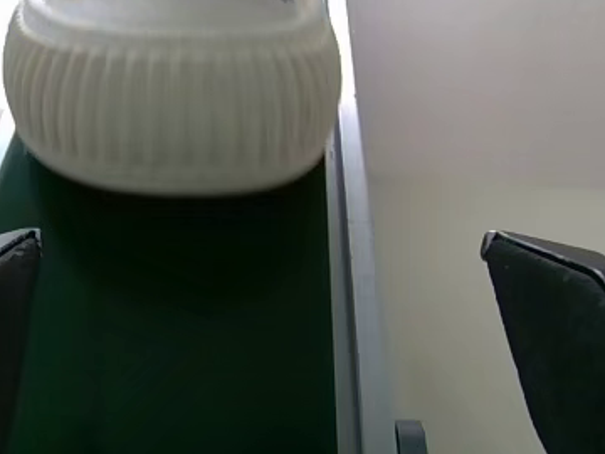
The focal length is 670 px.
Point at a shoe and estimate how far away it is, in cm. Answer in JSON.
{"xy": [173, 59], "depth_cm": 12.2}
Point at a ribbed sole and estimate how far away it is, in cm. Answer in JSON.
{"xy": [158, 116], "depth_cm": 12.6}
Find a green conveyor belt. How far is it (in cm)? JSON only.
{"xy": [185, 382], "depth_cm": 12.0}
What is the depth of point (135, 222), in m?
0.143
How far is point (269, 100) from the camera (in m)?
0.127
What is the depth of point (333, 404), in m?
0.115
